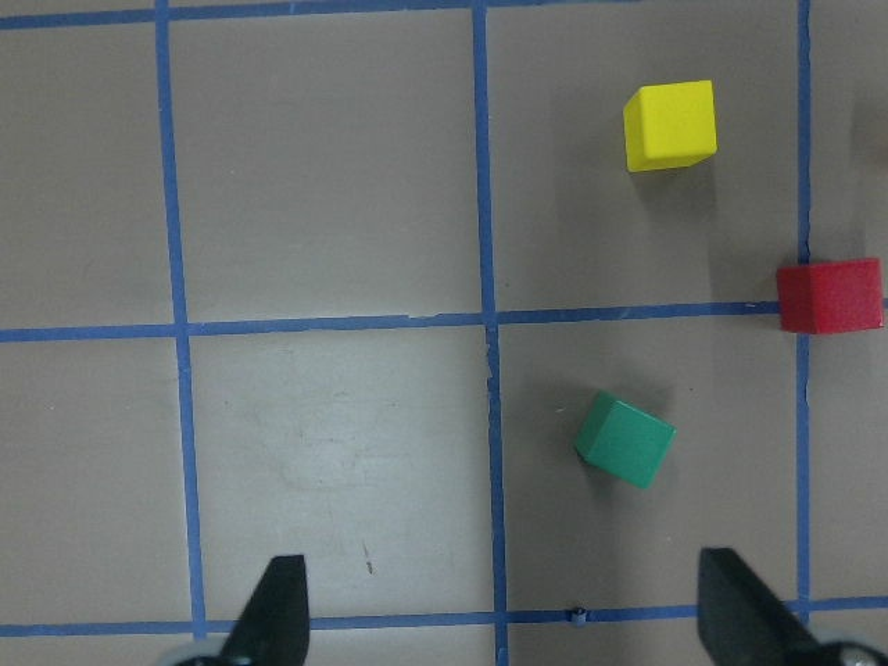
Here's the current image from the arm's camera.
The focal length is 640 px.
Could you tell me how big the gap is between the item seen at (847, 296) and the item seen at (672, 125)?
Roughly 0.102 m

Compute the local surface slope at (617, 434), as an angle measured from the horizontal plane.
Roughly 14°

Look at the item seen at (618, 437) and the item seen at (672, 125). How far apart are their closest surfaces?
Roughly 0.164 m

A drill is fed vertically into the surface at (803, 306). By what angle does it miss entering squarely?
Roughly 88°

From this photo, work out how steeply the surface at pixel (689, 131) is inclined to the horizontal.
Roughly 1°

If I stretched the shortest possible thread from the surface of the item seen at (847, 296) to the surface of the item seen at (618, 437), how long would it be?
Roughly 0.119 m

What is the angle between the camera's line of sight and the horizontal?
Roughly 87°

